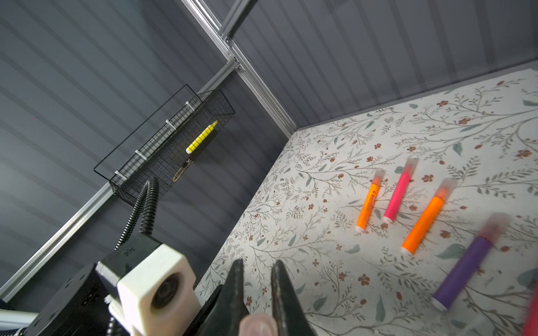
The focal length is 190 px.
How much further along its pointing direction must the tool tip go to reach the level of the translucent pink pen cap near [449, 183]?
Approximately 7.3 inches.
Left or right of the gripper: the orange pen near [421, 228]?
Right.
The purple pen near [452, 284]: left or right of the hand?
Right.
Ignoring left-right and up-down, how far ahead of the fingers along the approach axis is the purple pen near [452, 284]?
Approximately 3.0 inches.
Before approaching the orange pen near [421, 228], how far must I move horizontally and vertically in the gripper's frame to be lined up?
Right 9.6 inches; down 4.7 inches.
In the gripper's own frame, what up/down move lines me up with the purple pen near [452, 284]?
Down 5.2 inches.
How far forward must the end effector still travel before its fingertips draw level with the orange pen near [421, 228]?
Approximately 5.8 inches.
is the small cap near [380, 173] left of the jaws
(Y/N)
N.
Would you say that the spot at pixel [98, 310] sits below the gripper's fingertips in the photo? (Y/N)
Y.
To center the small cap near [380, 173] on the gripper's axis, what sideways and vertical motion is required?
Right 10.0 inches; down 4.1 inches.
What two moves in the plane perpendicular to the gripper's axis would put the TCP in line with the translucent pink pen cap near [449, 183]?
Right 11.8 inches; down 2.8 inches.
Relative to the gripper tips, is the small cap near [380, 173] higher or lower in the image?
Higher.
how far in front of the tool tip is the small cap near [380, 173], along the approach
Approximately 10.9 inches.
